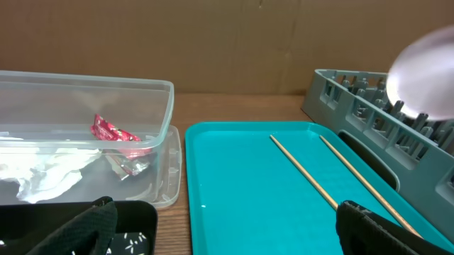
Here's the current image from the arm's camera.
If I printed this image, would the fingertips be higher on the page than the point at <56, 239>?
Yes.
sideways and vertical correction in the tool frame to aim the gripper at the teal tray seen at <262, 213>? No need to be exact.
To line the gripper up with the teal tray seen at <262, 213> in its own frame, it should move 4 cm right and 16 cm down.
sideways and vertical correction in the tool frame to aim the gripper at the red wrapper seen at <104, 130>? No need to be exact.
The gripper should go 20 cm left and 9 cm down.
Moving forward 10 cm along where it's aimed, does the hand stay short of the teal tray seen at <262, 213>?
yes
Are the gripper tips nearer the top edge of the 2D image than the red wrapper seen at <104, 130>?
No.
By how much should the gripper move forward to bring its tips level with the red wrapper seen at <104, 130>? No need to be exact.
Around 26 cm to go.
